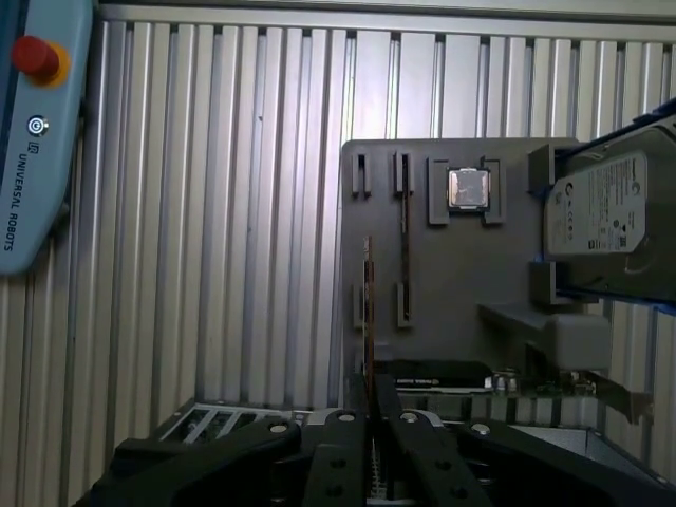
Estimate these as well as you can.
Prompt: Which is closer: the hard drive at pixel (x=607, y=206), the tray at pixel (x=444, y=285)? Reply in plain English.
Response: That would be the hard drive.

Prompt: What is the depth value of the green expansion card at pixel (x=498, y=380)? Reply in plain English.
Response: 29.0 centimetres from the camera.

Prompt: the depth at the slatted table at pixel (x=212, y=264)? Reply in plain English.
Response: Roughly 36.4 centimetres from the viewpoint.

